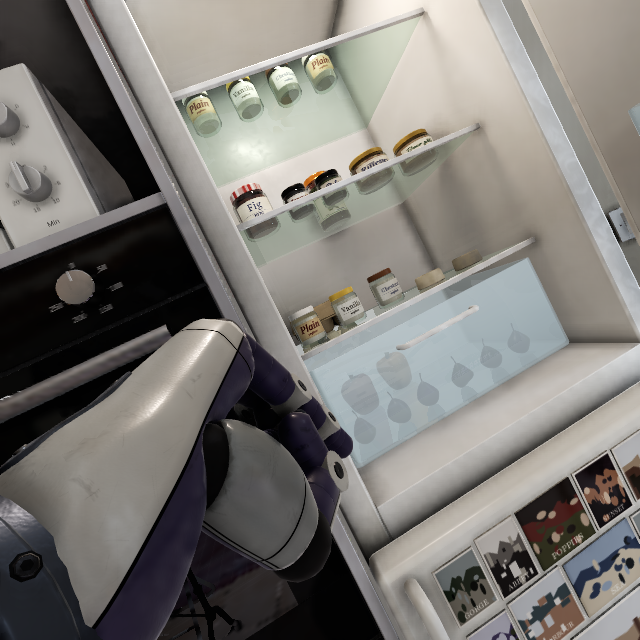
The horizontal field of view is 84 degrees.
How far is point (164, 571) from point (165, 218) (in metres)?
0.426

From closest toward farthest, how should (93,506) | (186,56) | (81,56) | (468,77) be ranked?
(93,506) → (81,56) → (468,77) → (186,56)

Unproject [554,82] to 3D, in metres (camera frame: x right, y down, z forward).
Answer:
(0.591, -0.599, 0.890)

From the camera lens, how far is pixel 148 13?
696 mm

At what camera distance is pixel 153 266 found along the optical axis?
419 mm

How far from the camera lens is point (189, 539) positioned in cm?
7.5

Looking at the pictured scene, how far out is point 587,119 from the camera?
49.3cm

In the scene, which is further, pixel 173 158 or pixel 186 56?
pixel 186 56

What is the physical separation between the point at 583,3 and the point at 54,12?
0.690 metres

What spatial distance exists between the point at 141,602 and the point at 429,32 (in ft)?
2.933

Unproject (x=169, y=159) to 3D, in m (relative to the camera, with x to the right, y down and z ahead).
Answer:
(-0.201, -0.214, 0.472)

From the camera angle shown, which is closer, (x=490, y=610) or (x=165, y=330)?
(x=165, y=330)

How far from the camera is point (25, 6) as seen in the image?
453mm

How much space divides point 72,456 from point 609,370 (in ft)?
2.326

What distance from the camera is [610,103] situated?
1.525 feet

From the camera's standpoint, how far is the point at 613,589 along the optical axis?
46.1 cm

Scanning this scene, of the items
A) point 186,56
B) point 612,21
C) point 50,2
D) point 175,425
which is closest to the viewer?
point 175,425

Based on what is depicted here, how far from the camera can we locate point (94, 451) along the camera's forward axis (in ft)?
0.227

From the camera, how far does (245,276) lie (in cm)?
47.8

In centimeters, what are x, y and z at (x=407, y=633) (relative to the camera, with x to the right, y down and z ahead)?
(10.4, 37.2, 41.9)

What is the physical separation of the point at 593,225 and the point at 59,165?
31.27 inches

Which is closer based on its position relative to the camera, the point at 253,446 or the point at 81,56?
the point at 253,446

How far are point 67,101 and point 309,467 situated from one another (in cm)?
77.0
